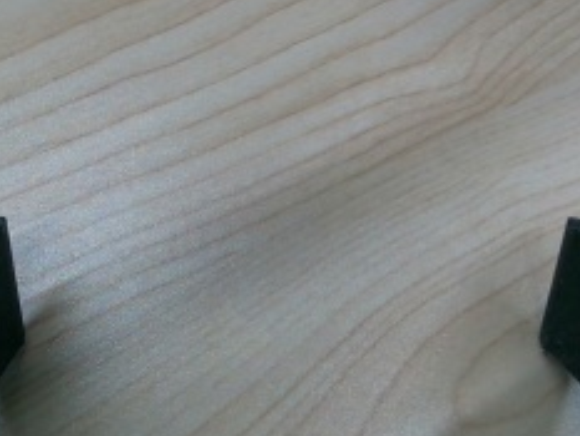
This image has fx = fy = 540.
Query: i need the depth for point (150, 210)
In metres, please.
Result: 0.104 metres
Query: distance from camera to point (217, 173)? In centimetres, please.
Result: 10.9 centimetres
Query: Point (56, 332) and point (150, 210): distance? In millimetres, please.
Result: 29 millimetres
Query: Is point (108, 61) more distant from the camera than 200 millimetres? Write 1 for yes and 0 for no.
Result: 0
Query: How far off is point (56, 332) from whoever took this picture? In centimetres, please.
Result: 9.3 centimetres
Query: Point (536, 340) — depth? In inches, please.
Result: 3.9 inches
